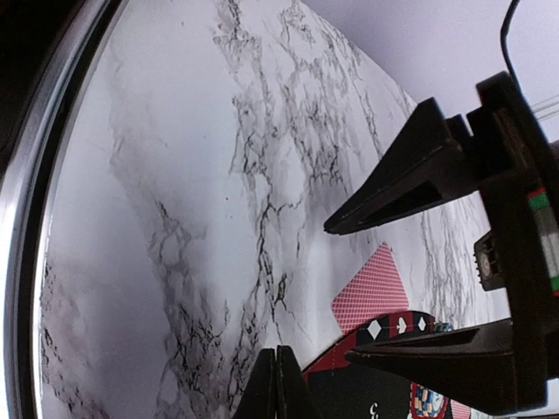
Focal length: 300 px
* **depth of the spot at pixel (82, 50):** 10.7 centimeters
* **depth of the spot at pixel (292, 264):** 15.4 centimeters
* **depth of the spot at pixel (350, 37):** 35.2 centimeters
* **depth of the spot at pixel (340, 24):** 33.3 centimeters
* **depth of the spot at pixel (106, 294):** 9.2 centimeters
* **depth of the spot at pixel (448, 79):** 42.7 centimeters
